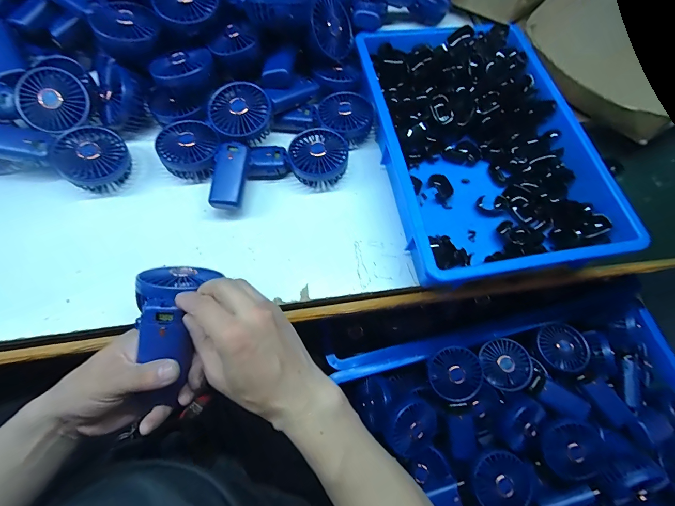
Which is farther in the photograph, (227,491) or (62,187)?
(62,187)

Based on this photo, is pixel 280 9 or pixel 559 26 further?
pixel 559 26

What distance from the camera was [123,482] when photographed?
1.136ft

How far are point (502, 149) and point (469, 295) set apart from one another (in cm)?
24.3

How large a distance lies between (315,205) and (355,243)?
0.085 meters

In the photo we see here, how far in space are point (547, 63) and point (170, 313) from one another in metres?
0.690

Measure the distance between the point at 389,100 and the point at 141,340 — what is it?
0.468 metres

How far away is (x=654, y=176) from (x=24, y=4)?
105.1 centimetres

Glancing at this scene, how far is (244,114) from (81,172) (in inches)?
9.29

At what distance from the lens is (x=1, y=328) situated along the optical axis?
39.4cm

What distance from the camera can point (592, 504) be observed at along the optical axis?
49.3 centimetres

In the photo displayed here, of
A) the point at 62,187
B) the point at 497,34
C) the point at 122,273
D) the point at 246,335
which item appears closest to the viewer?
the point at 246,335

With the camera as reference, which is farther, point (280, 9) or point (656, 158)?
point (656, 158)

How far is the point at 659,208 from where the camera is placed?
55.7 cm

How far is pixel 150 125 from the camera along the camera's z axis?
521 mm

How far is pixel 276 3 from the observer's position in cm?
42.2

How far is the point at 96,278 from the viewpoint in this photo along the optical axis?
0.425 metres

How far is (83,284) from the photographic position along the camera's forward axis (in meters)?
0.420

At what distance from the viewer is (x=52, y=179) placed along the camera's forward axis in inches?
19.10

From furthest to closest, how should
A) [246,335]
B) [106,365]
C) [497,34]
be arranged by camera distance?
[497,34]
[106,365]
[246,335]

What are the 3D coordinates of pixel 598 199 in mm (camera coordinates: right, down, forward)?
(362, -75, 455)

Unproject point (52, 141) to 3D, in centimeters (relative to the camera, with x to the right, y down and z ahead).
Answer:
(-38.7, -15.2, 44.7)

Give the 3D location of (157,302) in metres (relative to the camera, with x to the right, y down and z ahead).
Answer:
(-0.163, 0.045, 0.298)
